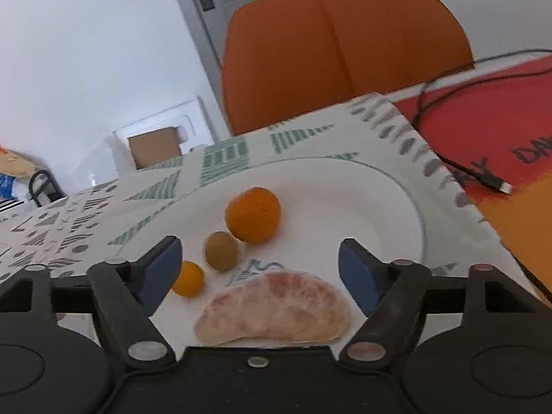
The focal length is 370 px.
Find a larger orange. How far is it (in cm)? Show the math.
Location: (251, 213)
Edges: (231, 232), (278, 200)
Apparent span = √((278 - 231)² + (232 - 200)²) = 57 px
Real span ≈ 4.0 cm
Distance = focal length · real span / apparent span = 370 · 4.0 / 57 = 26.0 cm
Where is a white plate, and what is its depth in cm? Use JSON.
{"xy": [331, 200], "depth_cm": 25.2}
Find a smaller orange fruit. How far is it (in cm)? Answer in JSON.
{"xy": [187, 286], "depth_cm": 22.3}
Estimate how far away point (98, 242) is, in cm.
35.1
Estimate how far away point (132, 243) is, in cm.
26.3
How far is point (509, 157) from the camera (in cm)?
25.7
